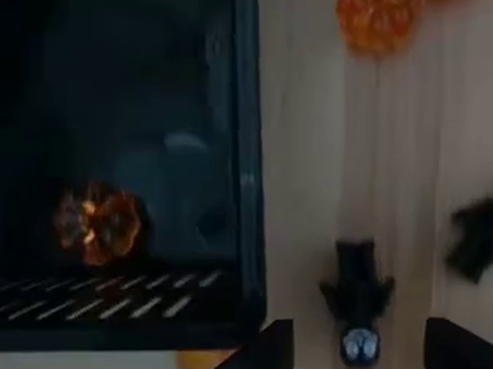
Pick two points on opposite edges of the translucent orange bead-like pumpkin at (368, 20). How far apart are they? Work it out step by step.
Physical size ≈ 2.2 cm
Edge pixels: (340, 20), (417, 20)
Apparent size = 417 - 340 = 77 px
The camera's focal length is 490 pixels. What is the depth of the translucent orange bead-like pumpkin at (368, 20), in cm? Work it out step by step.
Distance from the camera = focal length × physical size / apparent size = 490 × 2.2 / 77 = 14.0 cm
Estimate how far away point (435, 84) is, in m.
0.139
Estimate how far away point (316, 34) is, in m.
0.141
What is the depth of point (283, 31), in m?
0.142
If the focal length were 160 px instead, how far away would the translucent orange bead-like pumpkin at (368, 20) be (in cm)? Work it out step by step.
Distance from the camera = focal length × physical size / apparent size = 160 × 2.2 / 77 = 4.6 cm
